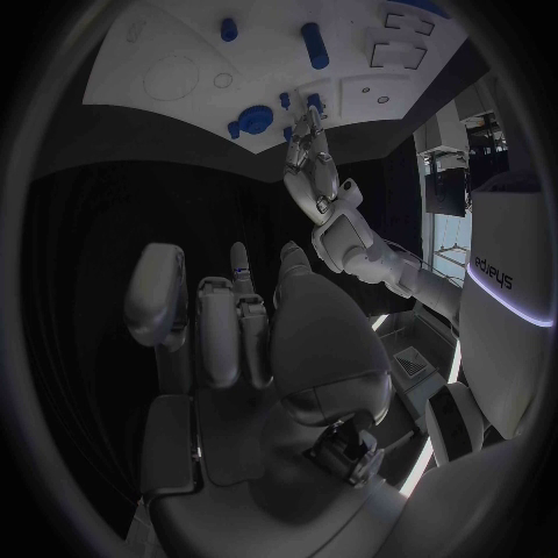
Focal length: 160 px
[request] Give the depth of the spot at x=162, y=151 relative to the camera.
[reply] 212 mm
[request] How far is the spot at x=386, y=151 from me, looking through this camera?
[reply] 457 mm
[request] What's the z-distance of the spot at x=280, y=162 from the camera?
[reply] 501 mm
[request] Camera distance of the spot at x=396, y=355?
[reply] 2054 mm
[request] i need the depth for the spot at x=260, y=106
[reply] 191 mm
[request] What's the depth to the spot at x=390, y=326?
[reply] 2215 mm
